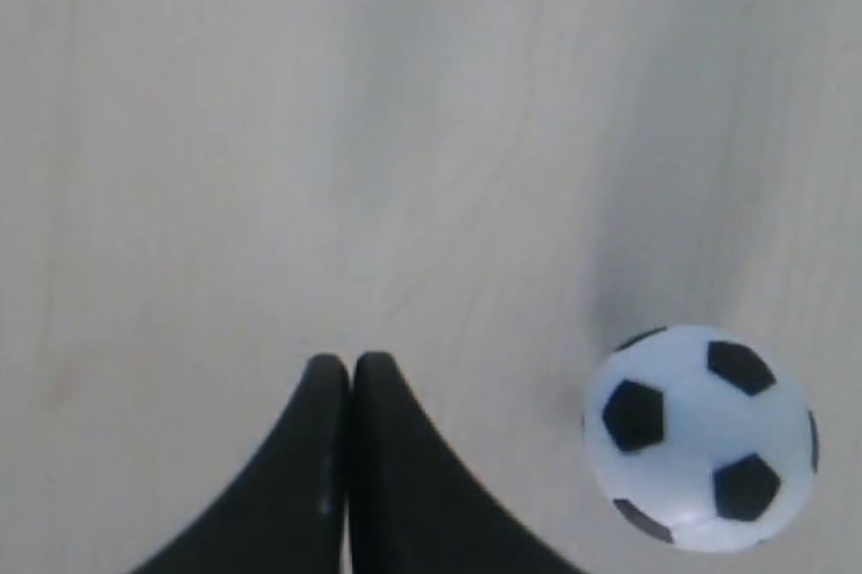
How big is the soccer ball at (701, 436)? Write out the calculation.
Physical size: about 3.1 cm
Edges: (627, 520), (769, 362)
Apparent size = sqrt((769 - 627)^2 + (520 - 362)^2) = 212 px
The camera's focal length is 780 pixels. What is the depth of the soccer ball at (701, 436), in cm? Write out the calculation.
Depth = focal length * physical size / apparent size = 780 * 3.1 / 212 = 11.4 cm
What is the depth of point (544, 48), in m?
0.14
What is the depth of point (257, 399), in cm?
13.5
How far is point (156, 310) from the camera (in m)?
0.13
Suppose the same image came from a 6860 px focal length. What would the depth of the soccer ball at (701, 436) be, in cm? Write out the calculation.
Depth = focal length * physical size / apparent size = 6860 * 3.1 / 212 = 100.3 cm
